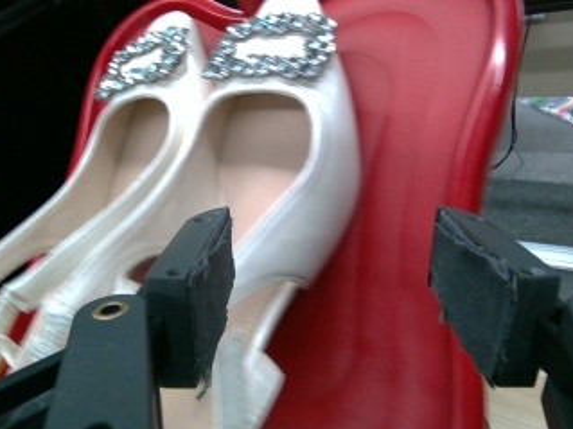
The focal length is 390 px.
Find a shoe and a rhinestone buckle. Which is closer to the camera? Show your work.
Shoe: pixel (151, 90), depth ≈ 19.1 cm
Rhinestone buckle: pixel (313, 26), depth ≈ 16.7 cm
Comparison: 16.7 < 19.1
Closer: rhinestone buckle
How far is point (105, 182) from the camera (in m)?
0.213
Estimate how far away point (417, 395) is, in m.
0.155
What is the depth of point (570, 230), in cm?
131.1
